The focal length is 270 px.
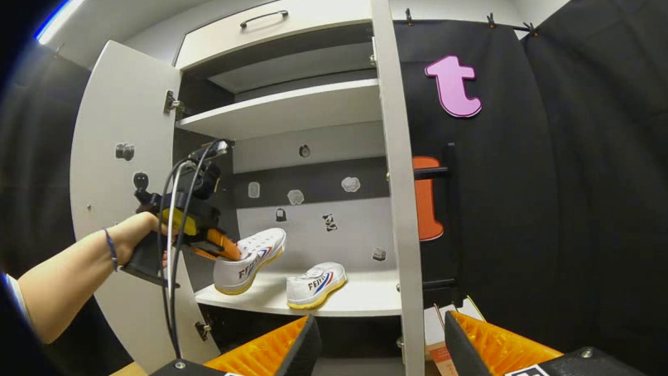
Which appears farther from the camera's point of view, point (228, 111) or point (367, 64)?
point (367, 64)

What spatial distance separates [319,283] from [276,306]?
11.0 cm

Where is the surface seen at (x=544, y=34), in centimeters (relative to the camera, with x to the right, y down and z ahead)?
(94.0, -85.2, 73.5)

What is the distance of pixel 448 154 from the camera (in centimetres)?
19.0

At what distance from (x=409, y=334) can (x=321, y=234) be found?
1.958 feet

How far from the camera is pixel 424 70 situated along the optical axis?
0.898m

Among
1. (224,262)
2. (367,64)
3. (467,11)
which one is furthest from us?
(467,11)

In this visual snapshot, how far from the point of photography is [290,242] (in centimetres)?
77.6

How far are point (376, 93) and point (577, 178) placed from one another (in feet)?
2.777

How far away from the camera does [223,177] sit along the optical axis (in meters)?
0.777

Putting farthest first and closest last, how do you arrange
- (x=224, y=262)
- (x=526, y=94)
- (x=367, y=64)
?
(x=526, y=94)
(x=367, y=64)
(x=224, y=262)

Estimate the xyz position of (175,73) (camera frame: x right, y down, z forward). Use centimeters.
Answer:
(-43.1, -33.4, 53.9)

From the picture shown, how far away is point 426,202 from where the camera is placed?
2.808 feet

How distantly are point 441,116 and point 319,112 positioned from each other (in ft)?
1.634

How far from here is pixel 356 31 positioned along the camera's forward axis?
0.487m

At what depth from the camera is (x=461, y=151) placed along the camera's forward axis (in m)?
0.843

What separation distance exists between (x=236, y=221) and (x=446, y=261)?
28.62 inches

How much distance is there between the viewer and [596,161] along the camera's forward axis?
57.6 centimetres

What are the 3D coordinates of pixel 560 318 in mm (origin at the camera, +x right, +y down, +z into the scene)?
(881, 607, 635)

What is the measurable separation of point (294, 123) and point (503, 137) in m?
0.737

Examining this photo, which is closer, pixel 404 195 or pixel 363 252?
pixel 404 195

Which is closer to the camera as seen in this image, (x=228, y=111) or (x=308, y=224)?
(x=228, y=111)

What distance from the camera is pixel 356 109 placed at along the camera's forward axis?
0.619m
